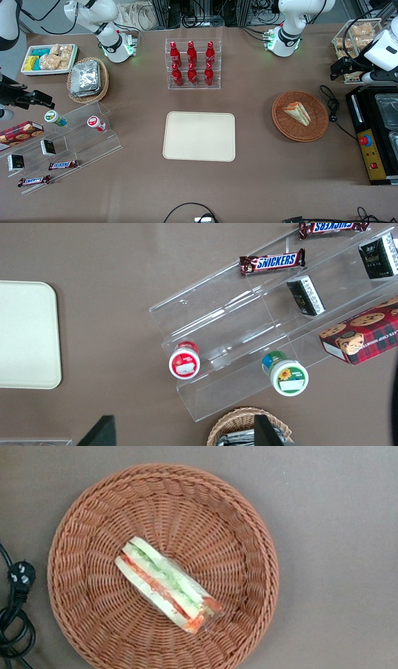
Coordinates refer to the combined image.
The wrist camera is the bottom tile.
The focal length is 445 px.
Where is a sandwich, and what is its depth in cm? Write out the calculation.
Position in the image: (166, 586)
Edge pixels: (151, 601), (180, 569)
Span in the image = sqrt((180 - 151)^2 + (601 - 569)^2) = 43 px
Actual span: about 5.2 cm
Distance = focal length * actual span / span in the image = 445 * 5.2 / 43 = 53.8 cm
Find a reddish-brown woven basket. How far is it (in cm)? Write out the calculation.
Position in the image: (94, 634)
Edge pixels: (48, 569), (277, 584)
Span in the image = sqrt((277 - 48)^2 + (584 - 569)^2) = 229 px
Actual span: about 29.1 cm
Distance = focal length * actual span / span in the image = 445 * 29.1 / 229 = 56.5 cm
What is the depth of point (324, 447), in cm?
57.9
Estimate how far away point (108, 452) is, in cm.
58.1
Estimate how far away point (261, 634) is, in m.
0.579
